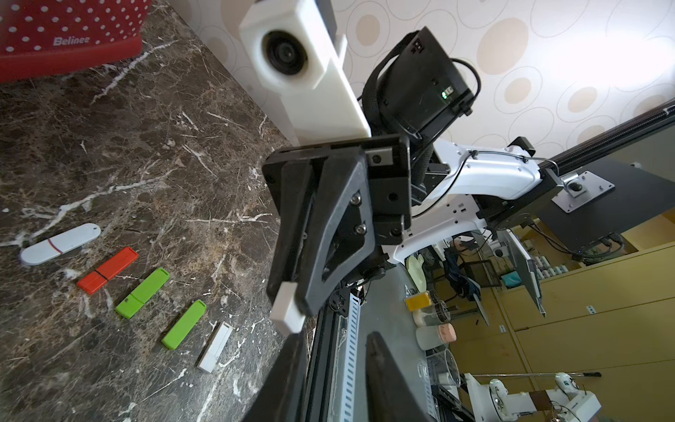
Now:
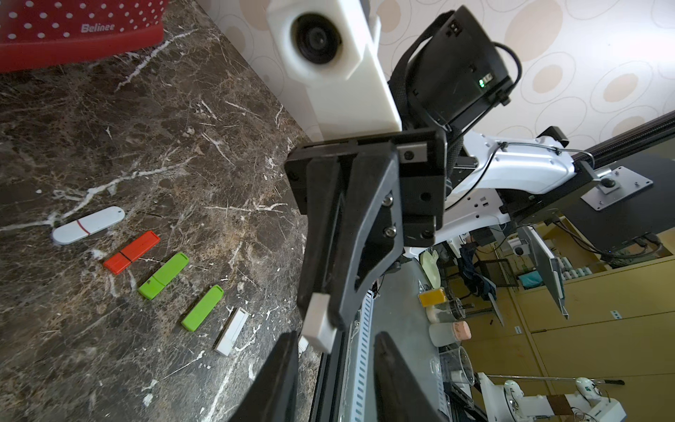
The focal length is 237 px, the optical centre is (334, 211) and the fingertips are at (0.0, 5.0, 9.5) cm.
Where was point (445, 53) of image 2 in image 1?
[411, 69]
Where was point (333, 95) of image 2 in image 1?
[303, 103]
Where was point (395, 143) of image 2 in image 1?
[364, 148]
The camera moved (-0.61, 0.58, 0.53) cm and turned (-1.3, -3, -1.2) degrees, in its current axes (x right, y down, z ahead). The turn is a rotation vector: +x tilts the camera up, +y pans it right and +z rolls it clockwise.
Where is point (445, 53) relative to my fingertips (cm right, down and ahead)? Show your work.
Match in image 1: (411, 69)
Lens distortion: small, but non-square pixels can throw off triangulation
Depth by eye: about 16.5 cm
Right of the camera: about 7.8 cm
Down from the camera: about -10.3 cm
Offset = (right, down, depth) - fingertips = (7.8, -10.3, 16.5) - (0.0, 5.0, 9.5) = (7.8, -15.3, 7.0) cm
If I closed now, would that point be between the fingertips? no
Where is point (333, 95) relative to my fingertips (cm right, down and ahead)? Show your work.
Match in image 1: (303, 103)
Lens distortion: small, but non-square pixels can throw off triangulation
Depth by eye: about 12.8 cm
Right of the camera: about -0.1 cm
Down from the camera: about -5.8 cm
Offset = (right, down, depth) - fingertips = (-0.1, -5.8, 12.8) - (0.0, 5.0, 9.5) = (-0.1, -10.8, 3.3) cm
If I closed now, would that point be between the fingertips? no
